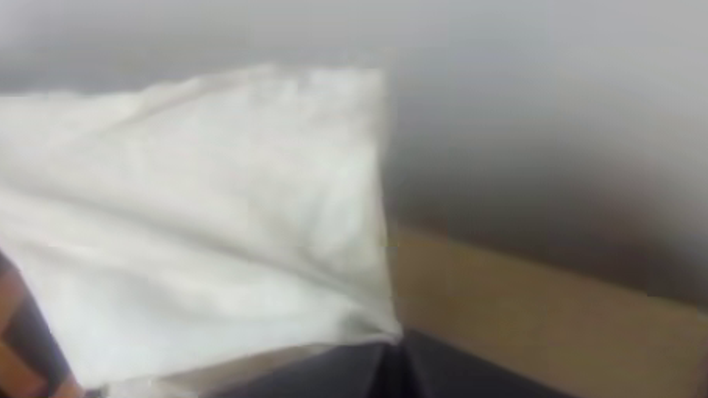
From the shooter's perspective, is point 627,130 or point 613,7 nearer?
point 613,7

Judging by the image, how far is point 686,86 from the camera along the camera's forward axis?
0.302 meters

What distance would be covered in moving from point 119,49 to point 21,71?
0.145 meters

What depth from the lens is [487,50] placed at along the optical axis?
32.9cm

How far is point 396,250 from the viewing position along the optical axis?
0.926 feet

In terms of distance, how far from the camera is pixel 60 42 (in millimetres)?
413

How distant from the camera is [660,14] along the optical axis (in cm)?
27.7

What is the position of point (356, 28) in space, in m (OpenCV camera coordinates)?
(0.000, -0.112, 0.343)

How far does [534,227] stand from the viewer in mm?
415

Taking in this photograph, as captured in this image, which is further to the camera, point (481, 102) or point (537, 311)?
point (481, 102)

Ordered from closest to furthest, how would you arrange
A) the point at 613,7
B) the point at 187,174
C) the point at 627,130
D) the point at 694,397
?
1. the point at 187,174
2. the point at 694,397
3. the point at 613,7
4. the point at 627,130

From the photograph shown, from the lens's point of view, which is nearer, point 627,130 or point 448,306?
point 448,306

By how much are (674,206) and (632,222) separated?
0.124ft

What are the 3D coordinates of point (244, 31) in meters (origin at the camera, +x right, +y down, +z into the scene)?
(-0.080, -0.119, 0.366)

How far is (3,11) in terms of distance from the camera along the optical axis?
0.406 meters

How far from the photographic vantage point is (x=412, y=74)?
13.98 inches

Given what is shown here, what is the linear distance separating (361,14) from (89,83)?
0.864 feet

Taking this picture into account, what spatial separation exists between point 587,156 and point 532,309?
0.150m

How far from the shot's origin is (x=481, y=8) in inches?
12.28

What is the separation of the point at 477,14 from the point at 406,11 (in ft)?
0.150

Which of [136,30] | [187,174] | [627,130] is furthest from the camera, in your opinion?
[136,30]

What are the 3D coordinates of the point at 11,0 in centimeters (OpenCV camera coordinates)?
(-31.9, -18.1, 39.6)

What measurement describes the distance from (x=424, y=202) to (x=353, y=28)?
0.501 ft
